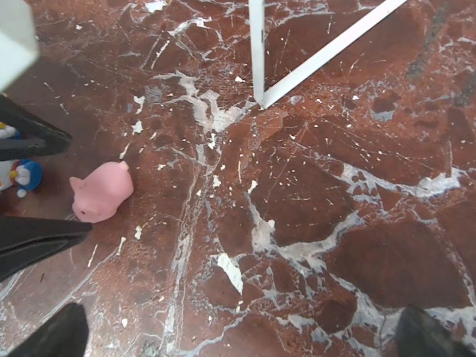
Input: Verify: width of the pink pig at (102, 191) > 22 mm? Yes or no?
Output: Yes
